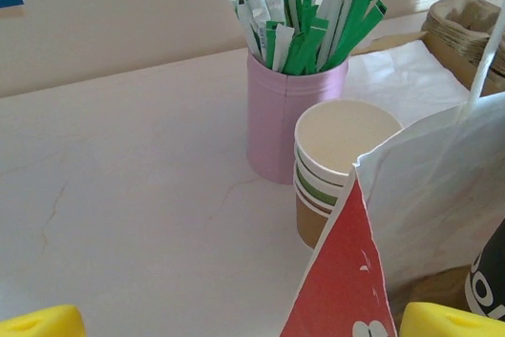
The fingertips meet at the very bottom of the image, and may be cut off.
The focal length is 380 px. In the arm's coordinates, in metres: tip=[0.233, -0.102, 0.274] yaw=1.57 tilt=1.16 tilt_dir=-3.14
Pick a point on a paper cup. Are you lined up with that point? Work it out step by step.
Paper cup: at (335, 131)
Going straight down, the gripper lands: below the picture
Offset right in the picture ≈ 0.081 m
Offset up in the picture ≈ 0.210 m
Picture right, in the arm's axes = (cos(yaw), sin(yaw)) = (cos(1.57), sin(1.57)) = (0.001, 1.000)
Picture up, in the arm's axes = (-sin(yaw), cos(yaw)) = (-1.000, 0.001)
Move = offset right · picture right + offset up · picture up = 0.081 · (0.001, 1.000) + 0.210 · (-1.000, 0.001) = (-0.210, 0.081) m
Target = tip + move = (0.233, -0.102) + (-0.210, 0.081) = (0.023, -0.021) m
Distance to move = √((-0.210)² + 0.081²) = 0.225 m
Lined up (within 0.02 m)? 0.225 ≥ 0.02, so no
